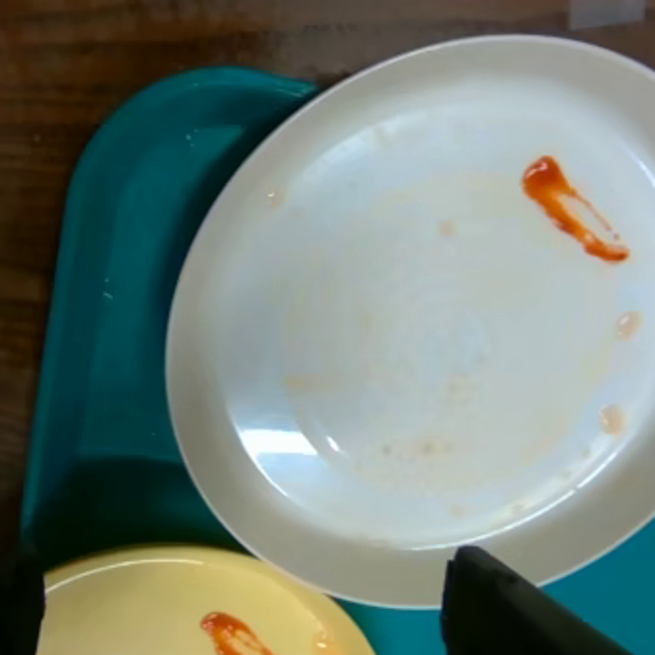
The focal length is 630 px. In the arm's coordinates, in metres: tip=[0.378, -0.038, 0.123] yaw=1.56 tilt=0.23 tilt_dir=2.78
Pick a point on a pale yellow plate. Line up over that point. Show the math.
Pale yellow plate: pixel (181, 622)
Where the gripper would land: (213, 369)
Error right in the picture ~ -0.012 m
Error up in the picture ~ -0.102 m
Picture right, in the arm's axes = (cos(yaw), sin(yaw)) = (cos(1.56), sin(1.56)) = (0.011, 1.000)
Picture up, in the arm's axes = (-sin(yaw), cos(yaw)) = (-1.000, 0.011)
Move = error right * picture right + error up * picture up = -0.012 * (0.011, 1.000) + (-0.102) * (-1.000, 0.011) = (0.102, -0.013) m
Goal = tip + move = (0.378, -0.038) + (0.102, -0.013) = (0.480, -0.051) m
Distance to move = sqrt(0.102**2 + (-0.013)**2) = 0.103 m
Lined up before the move (within 0.02 m)? 0.103 >= 0.02, so no
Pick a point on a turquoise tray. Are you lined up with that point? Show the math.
Turquoise tray: pixel (96, 350)
Where the gripper would land: (213, 369)
Error right in the picture ~ -0.039 m
Error up in the picture ~ 0.004 m
Picture right, in the arm's axes = (cos(yaw), sin(yaw)) = (cos(1.56), sin(1.56)) = (0.011, 1.000)
Picture up, in the arm's axes = (-sin(yaw), cos(yaw)) = (-1.000, 0.011)
Move = error right * picture right + error up * picture up = -0.039 * (0.011, 1.000) + 0.004 * (-1.000, 0.011) = (-0.004, -0.039) m
Goal = tip + move = (0.378, -0.038) + (-0.004, -0.039) = (0.374, -0.077) m
Distance to move = sqrt((-0.004)**2 + (-0.039)**2) = 0.039 m
Lined up (within 0.02 m)? 0.039 >= 0.02, so no
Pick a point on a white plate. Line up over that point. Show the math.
White plate: pixel (455, 310)
Where the gripper would land: (213, 369)
Error right in the picture ~ 0.085 m
Error up in the picture ~ 0.017 m
Picture right, in the arm's axes = (cos(yaw), sin(yaw)) = (cos(1.56), sin(1.56)) = (0.011, 1.000)
Picture up, in the arm's axes = (-sin(yaw), cos(yaw)) = (-1.000, 0.011)
Move = error right * picture right + error up * picture up = 0.085 * (0.011, 1.000) + 0.017 * (-1.000, 0.011) = (-0.016, 0.085) m
Goal = tip + move = (0.378, -0.038) + (-0.016, 0.085) = (0.362, 0.047) m
Distance to move = sqrt((-0.016)**2 + 0.085**2) = 0.086 m
Lined up before the move (within 0.02 m)? 0.086 >= 0.02, so no
